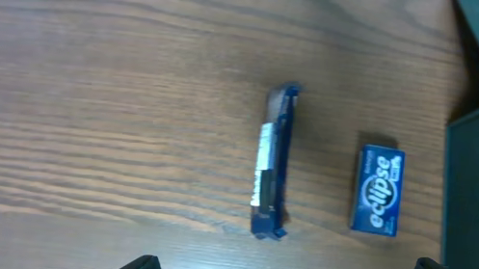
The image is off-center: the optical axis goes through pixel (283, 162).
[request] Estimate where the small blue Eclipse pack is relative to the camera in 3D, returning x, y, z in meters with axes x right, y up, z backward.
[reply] (0.083, -0.026, -0.273)
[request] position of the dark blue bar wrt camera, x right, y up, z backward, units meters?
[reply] (-0.005, 0.003, -0.271)
